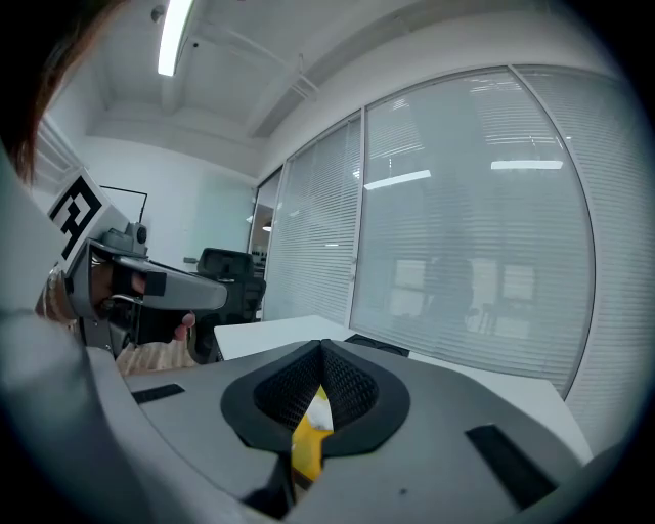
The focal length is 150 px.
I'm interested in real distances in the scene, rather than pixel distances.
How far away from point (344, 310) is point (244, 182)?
239.2 centimetres

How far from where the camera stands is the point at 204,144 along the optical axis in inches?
62.52

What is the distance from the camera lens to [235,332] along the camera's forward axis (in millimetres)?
545

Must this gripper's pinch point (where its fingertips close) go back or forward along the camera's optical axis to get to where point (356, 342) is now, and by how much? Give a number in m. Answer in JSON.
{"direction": "forward", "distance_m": 0.353}

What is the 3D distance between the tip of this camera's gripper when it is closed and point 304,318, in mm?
799

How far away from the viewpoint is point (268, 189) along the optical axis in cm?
213.8

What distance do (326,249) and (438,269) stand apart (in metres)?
0.639

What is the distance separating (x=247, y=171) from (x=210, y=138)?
81.5 cm

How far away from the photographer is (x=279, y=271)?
1370 millimetres

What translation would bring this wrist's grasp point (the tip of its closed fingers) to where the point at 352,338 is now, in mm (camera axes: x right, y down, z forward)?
(92, 205, 382)

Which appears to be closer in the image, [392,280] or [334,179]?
[392,280]

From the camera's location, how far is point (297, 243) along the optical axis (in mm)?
1225

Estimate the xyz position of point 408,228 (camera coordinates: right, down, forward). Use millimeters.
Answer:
(360, -148, 629)

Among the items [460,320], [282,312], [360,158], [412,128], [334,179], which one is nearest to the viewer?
[460,320]

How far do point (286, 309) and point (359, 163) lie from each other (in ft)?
3.970

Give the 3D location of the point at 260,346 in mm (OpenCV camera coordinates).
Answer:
(-238, 299, 484)

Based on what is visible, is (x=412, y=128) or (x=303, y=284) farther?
(x=303, y=284)

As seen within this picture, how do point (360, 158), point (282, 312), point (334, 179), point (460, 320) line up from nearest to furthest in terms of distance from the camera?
point (460, 320)
point (360, 158)
point (334, 179)
point (282, 312)

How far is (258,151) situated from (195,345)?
283.6 centimetres

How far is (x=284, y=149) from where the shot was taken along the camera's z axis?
65.69 inches

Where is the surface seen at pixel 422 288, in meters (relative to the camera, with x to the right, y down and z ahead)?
(0.384, 0.105, 0.566)

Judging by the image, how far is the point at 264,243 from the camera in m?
2.288

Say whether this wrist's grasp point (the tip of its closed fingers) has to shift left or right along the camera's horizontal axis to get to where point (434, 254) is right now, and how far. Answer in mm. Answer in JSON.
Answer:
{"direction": "right", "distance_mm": 433}

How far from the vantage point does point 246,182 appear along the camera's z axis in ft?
6.864

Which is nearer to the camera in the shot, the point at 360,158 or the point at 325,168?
the point at 360,158

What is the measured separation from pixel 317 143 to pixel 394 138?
824 millimetres

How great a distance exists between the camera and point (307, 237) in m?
1.139
